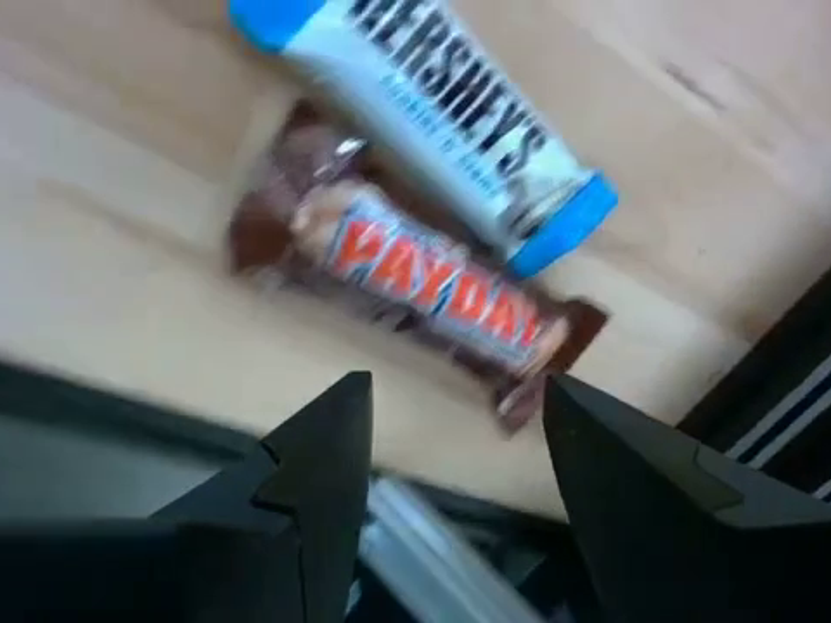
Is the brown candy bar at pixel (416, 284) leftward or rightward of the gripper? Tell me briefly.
Should be left.
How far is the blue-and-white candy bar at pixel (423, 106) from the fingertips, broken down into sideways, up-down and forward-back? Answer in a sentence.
Go 1.0 centimetres left, 5.4 centimetres up and 3.3 centimetres forward.
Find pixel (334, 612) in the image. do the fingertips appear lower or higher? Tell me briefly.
The fingertips are higher in the image.
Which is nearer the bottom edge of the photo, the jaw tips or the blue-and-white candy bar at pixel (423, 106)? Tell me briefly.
The jaw tips are closer to the bottom edge than the blue-and-white candy bar at pixel (423, 106).
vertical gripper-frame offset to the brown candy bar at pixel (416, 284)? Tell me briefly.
1.3 centimetres up.
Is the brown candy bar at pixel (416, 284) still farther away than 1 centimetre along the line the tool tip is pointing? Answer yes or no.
Yes
